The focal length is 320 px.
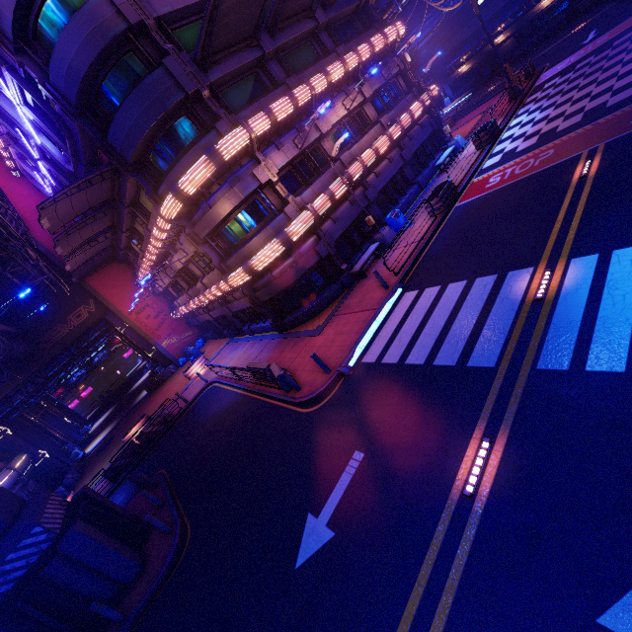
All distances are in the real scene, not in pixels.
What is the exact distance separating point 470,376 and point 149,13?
1866cm

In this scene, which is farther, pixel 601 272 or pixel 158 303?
pixel 158 303

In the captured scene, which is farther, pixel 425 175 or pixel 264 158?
pixel 425 175

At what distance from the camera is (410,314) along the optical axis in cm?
1180

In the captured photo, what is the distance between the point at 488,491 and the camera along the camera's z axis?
570 cm

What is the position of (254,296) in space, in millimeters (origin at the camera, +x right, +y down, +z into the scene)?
(-3577, -1116, 18312)

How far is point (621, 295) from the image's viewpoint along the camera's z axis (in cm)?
677

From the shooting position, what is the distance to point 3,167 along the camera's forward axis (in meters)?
28.3

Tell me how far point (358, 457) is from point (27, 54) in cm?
2150

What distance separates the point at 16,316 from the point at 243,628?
35.3 meters

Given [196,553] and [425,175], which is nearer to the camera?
[196,553]

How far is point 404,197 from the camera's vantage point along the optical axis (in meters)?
21.5

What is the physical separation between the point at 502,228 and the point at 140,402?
3685cm

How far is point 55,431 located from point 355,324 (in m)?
43.6

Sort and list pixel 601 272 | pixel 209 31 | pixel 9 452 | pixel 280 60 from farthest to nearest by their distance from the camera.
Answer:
pixel 9 452 > pixel 280 60 > pixel 209 31 > pixel 601 272

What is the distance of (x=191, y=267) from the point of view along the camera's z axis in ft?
73.4

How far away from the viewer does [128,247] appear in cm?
2831

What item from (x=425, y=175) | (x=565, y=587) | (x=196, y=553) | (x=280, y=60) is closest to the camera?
(x=565, y=587)

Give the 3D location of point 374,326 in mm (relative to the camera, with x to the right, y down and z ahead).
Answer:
(2355, 416, 12664)

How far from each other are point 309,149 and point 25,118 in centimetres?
1573

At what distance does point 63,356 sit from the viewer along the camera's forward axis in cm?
3381

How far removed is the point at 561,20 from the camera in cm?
3334

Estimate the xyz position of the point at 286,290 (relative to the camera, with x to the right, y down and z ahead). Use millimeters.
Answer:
(-1646, -1423, 17859)
